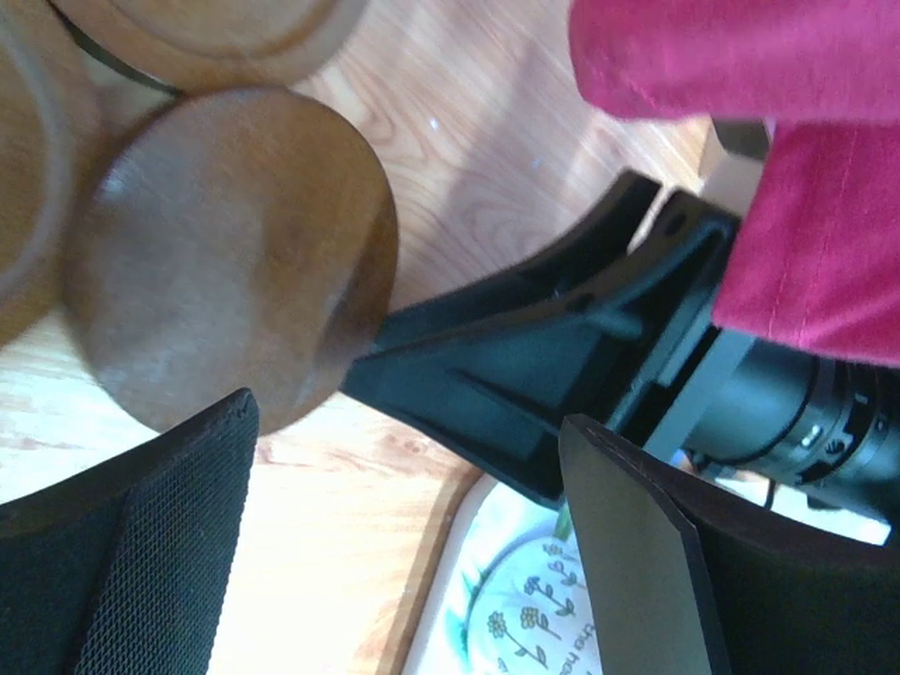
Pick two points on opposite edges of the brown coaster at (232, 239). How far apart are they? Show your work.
True size ≈ 10.5 cm
Opposite edges: (67, 258), (396, 263)
Size in pixels = sqrt((396 - 67)^2 + (263 - 258)^2) = 329 px
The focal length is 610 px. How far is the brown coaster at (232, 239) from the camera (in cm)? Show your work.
Distance = focal length * true size / size in pixels = 610 * 10.5 / 329 = 19.5 cm
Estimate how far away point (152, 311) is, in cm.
17.3
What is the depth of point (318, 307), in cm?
20.6
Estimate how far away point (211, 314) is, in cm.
18.3
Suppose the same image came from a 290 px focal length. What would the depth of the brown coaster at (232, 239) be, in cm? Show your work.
Distance = focal length * true size / size in pixels = 290 * 10.5 / 329 = 9.3 cm
